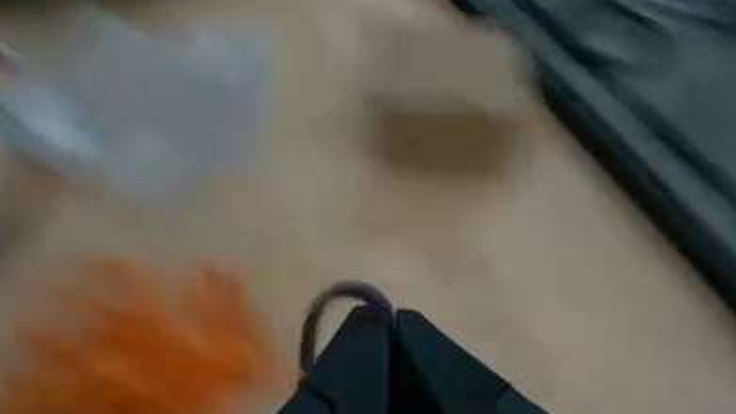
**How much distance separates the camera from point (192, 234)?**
15.3 in

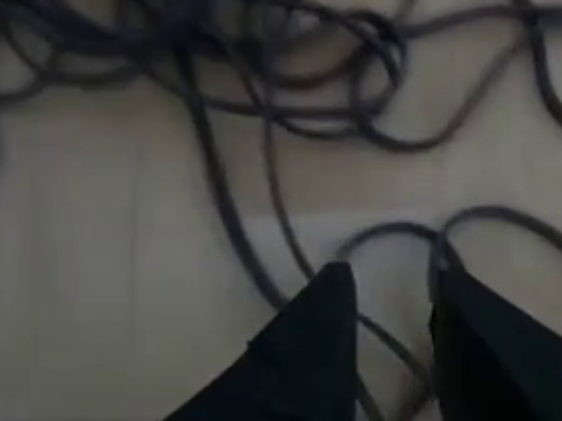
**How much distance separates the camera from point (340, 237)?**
5.3 in

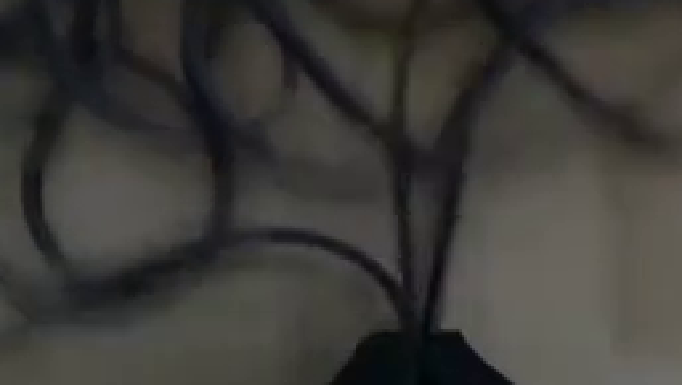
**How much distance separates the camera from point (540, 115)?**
4.5 in

